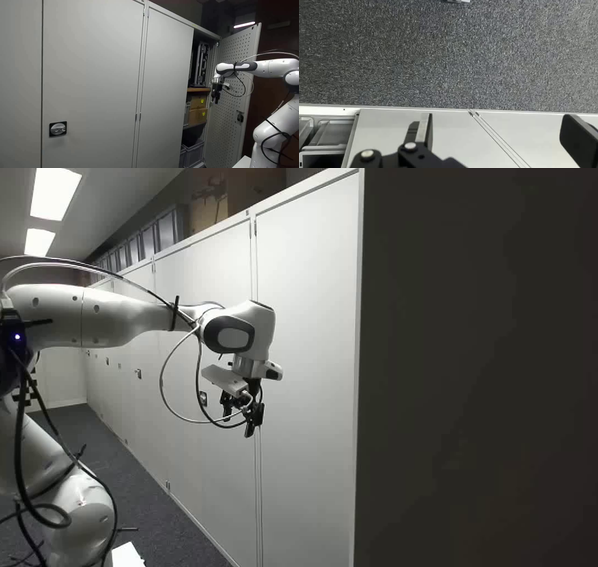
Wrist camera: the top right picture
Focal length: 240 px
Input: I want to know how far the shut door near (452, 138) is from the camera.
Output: Approximately 1.088 m
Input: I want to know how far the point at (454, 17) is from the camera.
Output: Approximately 1.376 m
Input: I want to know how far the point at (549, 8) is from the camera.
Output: Approximately 1.517 m
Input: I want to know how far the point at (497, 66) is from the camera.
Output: Approximately 1.529 m
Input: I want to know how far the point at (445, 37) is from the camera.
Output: Approximately 1.393 m
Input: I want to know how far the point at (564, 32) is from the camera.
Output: Approximately 1.590 m
